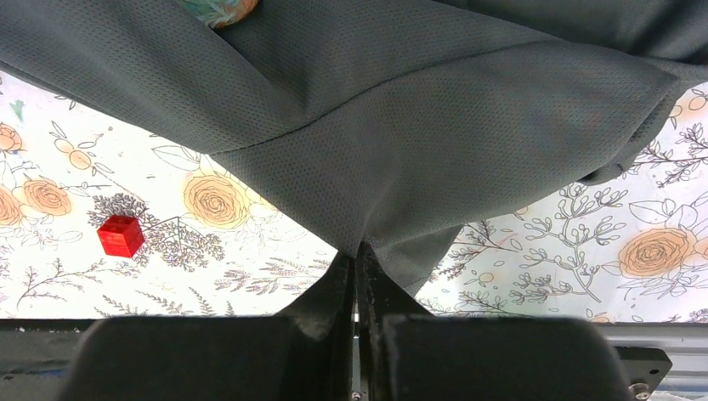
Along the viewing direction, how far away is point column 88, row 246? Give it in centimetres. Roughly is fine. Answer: 24 centimetres.
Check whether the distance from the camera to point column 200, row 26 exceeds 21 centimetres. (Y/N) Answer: N.
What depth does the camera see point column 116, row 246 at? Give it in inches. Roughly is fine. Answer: 9 inches.
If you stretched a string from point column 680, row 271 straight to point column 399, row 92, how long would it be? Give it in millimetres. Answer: 211 millimetres.
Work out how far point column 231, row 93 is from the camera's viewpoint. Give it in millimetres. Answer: 145 millimetres.
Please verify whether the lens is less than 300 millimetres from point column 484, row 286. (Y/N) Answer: Y.
